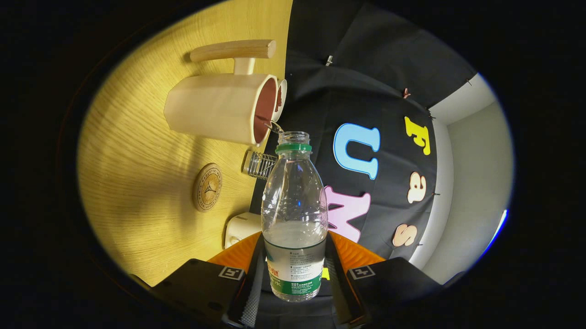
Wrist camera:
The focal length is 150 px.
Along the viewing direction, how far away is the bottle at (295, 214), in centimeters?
~10.4 cm
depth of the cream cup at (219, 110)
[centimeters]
~9.2 cm
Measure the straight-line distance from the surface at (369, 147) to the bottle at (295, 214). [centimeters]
~83.9 cm
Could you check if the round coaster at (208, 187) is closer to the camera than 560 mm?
yep
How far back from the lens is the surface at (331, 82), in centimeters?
~87.2 cm
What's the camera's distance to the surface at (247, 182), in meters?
~0.503 m
